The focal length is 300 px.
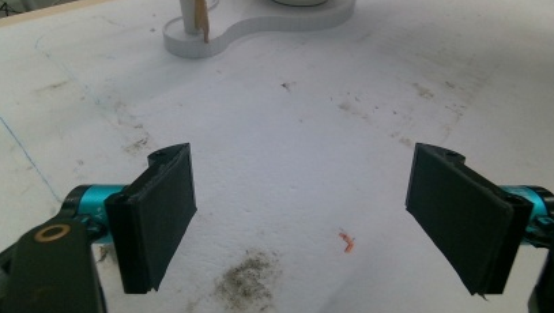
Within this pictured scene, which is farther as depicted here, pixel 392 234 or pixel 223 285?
pixel 392 234

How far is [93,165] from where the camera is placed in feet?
0.567

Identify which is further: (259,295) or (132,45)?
(132,45)

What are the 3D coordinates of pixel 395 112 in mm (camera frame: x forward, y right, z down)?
(227, 91, -34)

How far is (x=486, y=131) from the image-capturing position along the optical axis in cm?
21.9

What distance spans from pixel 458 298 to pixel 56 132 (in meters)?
0.247

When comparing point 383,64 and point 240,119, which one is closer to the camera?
point 240,119

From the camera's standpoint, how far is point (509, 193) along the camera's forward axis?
0.072 metres

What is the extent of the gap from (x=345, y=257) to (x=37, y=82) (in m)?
0.255

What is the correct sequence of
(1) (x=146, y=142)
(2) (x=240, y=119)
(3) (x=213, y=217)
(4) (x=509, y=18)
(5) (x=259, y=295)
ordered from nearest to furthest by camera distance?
(5) (x=259, y=295) → (3) (x=213, y=217) → (1) (x=146, y=142) → (2) (x=240, y=119) → (4) (x=509, y=18)

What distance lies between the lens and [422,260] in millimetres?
147

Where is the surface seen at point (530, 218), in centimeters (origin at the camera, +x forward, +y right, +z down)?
(6.7, 5.8, 1.4)

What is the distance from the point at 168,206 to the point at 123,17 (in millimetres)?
305

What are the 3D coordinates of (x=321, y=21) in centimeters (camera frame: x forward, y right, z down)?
(30.7, 4.7, -14.2)

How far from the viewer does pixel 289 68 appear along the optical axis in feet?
0.846

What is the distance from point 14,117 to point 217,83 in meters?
0.140

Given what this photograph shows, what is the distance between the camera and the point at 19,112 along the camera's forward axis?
19.9 cm

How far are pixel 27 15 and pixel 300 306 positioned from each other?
0.382 m

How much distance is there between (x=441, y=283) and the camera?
140mm

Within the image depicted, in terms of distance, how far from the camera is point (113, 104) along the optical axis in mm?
212

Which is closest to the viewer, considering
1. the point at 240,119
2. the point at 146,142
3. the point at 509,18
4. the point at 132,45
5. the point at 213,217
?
the point at 213,217

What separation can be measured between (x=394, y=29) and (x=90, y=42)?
1.018ft

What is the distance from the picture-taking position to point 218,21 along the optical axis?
28.3 centimetres
